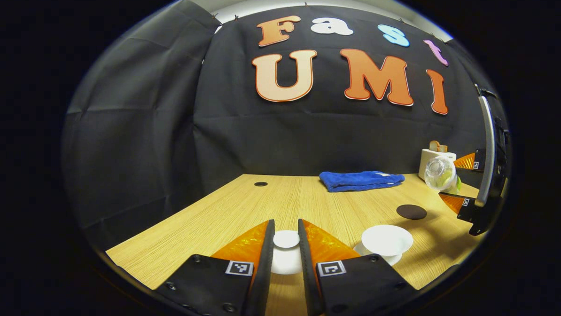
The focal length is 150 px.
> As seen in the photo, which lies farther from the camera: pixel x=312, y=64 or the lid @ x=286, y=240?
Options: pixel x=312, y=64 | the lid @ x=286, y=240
pixel x=312, y=64
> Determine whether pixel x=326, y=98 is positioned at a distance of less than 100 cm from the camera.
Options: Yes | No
Yes
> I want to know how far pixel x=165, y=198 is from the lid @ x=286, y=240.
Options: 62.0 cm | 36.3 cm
62.0 cm
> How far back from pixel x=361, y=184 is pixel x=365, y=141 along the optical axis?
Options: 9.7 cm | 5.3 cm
9.7 cm
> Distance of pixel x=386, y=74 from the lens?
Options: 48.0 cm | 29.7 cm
48.0 cm
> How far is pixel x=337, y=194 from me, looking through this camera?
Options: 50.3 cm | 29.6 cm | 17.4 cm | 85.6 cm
50.3 cm
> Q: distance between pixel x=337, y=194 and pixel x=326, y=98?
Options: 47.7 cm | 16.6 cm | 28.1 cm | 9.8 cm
47.7 cm
